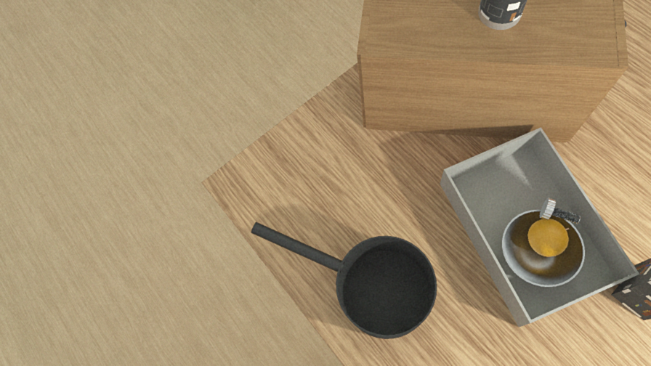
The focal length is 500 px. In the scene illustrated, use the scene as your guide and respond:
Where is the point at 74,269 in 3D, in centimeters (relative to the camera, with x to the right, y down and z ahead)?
(-99.5, 34.1, 197.3)

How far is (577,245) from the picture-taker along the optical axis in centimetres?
88.8

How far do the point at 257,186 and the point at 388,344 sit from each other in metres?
0.405

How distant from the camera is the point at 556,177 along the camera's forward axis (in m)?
0.944

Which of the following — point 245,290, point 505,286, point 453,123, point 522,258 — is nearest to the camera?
point 505,286

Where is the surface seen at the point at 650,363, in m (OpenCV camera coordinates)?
(0.548, 0.304, 0.839)

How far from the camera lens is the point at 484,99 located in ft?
2.906

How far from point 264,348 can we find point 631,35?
4.758 ft

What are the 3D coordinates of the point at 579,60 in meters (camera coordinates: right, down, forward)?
(0.390, -0.188, 0.766)

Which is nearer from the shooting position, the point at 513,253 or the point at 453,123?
the point at 513,253

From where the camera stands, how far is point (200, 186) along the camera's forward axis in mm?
2039

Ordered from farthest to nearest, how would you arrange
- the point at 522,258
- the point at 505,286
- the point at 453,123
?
the point at 453,123 → the point at 522,258 → the point at 505,286

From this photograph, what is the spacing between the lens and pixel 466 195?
0.975 meters

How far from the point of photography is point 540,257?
91.4 cm

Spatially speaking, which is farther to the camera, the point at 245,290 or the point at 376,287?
the point at 245,290

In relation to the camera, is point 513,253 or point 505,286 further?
point 513,253

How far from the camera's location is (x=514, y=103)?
88.4 centimetres

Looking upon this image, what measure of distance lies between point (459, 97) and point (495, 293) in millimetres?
361

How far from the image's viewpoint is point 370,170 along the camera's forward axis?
1020mm

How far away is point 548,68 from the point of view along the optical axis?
2.548ft

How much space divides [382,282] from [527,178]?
0.351 meters

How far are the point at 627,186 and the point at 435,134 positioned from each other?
1.223ft

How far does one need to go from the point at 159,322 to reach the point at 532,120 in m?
1.509
